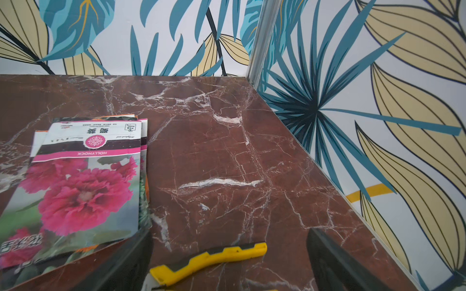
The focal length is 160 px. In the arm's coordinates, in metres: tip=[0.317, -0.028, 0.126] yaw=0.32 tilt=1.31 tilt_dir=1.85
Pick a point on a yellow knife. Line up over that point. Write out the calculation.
Yellow knife: at (209, 259)
Where the gripper would land: (212, 281)
Offset right in the image ≈ -0.006 m
Offset up in the image ≈ 0.015 m
Image right, in the arm's axes = (cos(yaw), sin(yaw)) = (cos(0.32), sin(0.32)) = (0.949, 0.315)
Image up, in the arm's axes = (-sin(yaw), cos(yaw)) = (-0.315, 0.949)
Move = offset right * image right + offset up * image up = -0.006 * (0.949, 0.315) + 0.015 * (-0.315, 0.949) = (-0.010, 0.012) m
Goal = tip + move = (0.317, -0.028) + (-0.010, 0.012) = (0.307, -0.016) m
Length of the move = sqrt((-0.010)^2 + 0.012^2) = 0.016 m
Lined up already (within 0.02 m)? 0.016 < 0.02, so yes
